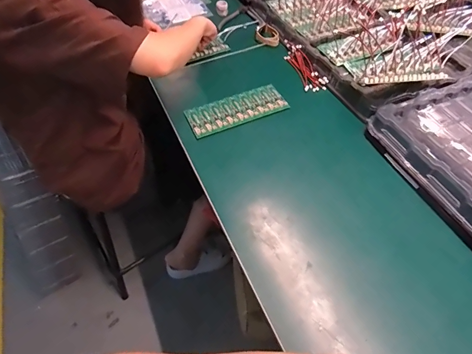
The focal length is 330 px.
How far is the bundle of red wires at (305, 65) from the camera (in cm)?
74.2
